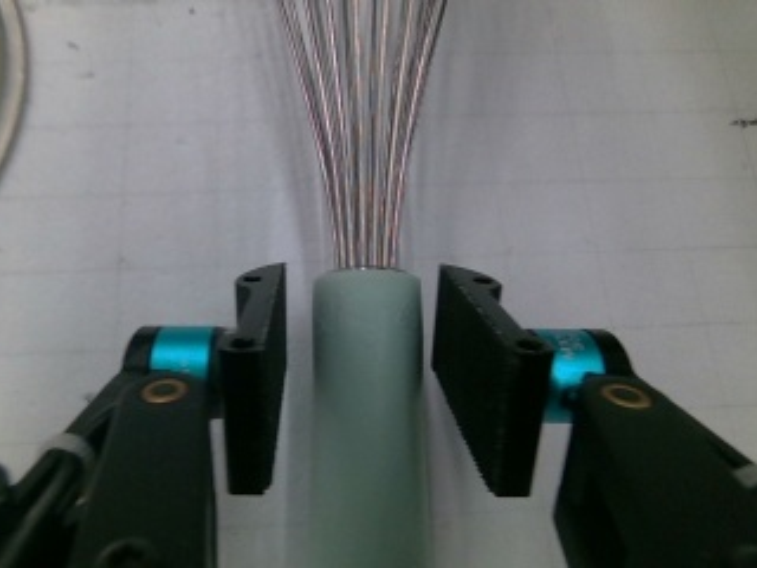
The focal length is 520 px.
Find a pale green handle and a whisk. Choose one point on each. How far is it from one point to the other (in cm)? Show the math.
Pale green handle: at (370, 467), depth ~ 8.0 cm
Whisk: at (363, 41), depth ~ 10.0 cm
Difference across the image ~ 7.6 cm
Depth difference = 10.0 - 8.0 = 2.0 cm
Distance = sqrt(difference across the image**2 + depth difference**2) = sqrt(7.6**2 + 2.0**2) = 7.9 cm
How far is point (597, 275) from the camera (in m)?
0.13
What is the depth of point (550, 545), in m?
0.11
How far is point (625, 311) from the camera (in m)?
0.13
